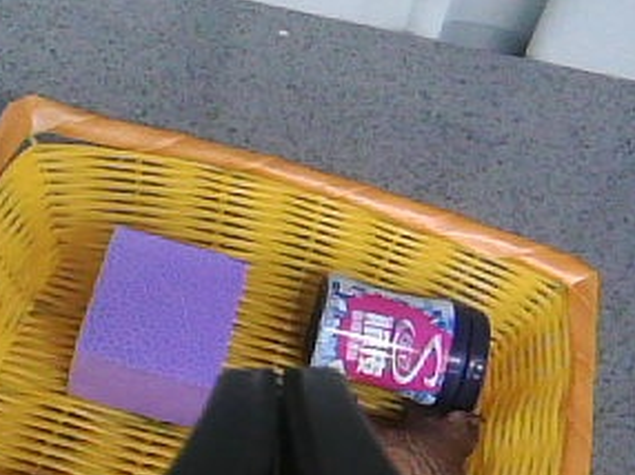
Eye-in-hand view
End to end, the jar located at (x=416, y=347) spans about 0.080 m.
